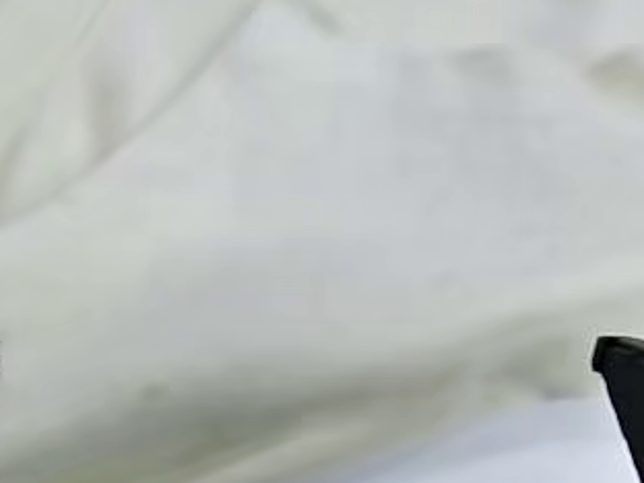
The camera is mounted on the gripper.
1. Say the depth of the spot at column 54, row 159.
13.3 cm
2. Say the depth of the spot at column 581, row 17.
16.2 cm
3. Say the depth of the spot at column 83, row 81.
14.5 cm
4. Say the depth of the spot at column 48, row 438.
9.9 cm
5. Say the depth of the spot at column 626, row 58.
15.4 cm
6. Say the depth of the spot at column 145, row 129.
13.7 cm
